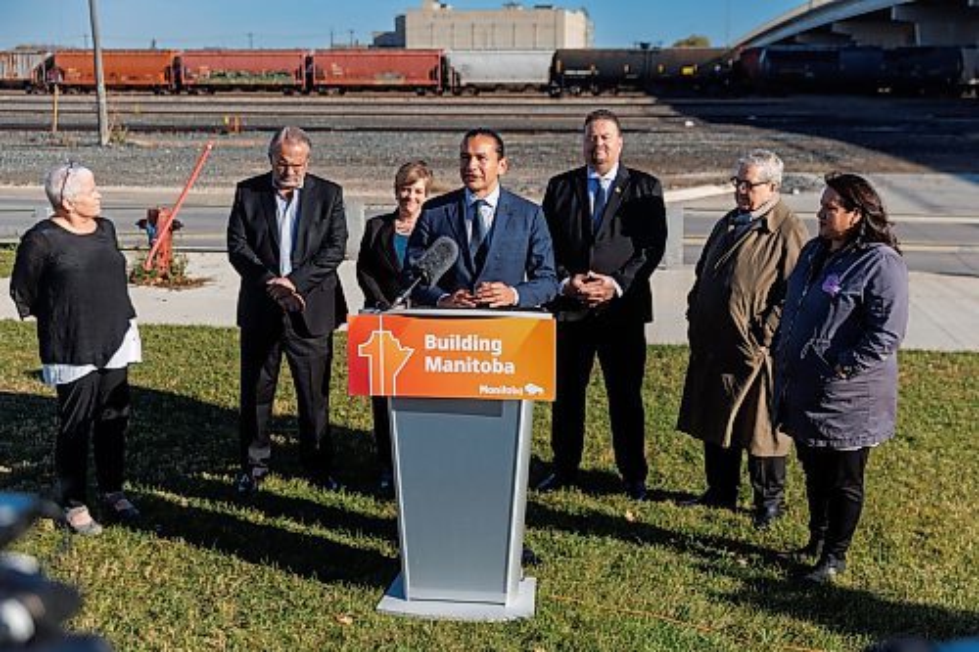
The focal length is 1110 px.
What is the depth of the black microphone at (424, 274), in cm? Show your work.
Edges: (454, 240), (391, 309)
Physical size parallel to the image plane ≈ 37.8 cm
Apparent size = sqrt((454 - 391)^2 + (309 - 240)^2) = 93 px
Distance = focal length * physical size / apparent size = 1110 * 37.8 / 93 = 451.2 cm
